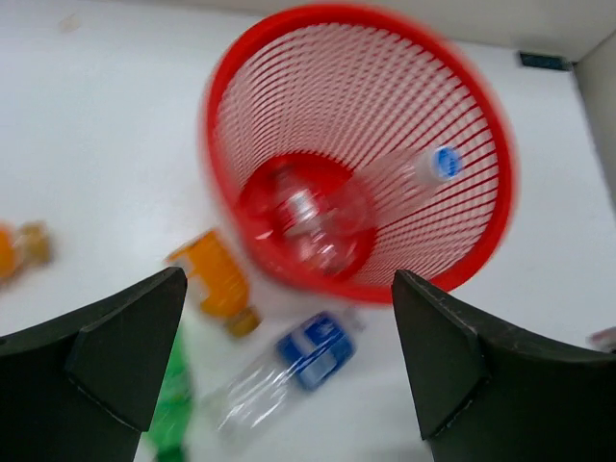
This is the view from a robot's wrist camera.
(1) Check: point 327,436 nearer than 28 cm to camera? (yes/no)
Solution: No.
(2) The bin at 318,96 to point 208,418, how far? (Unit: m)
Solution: 0.374
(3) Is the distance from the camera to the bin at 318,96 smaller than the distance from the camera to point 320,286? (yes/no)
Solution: No.
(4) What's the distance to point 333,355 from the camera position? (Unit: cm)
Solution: 39.7
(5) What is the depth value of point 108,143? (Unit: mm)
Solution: 451
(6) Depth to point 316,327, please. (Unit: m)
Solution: 0.401
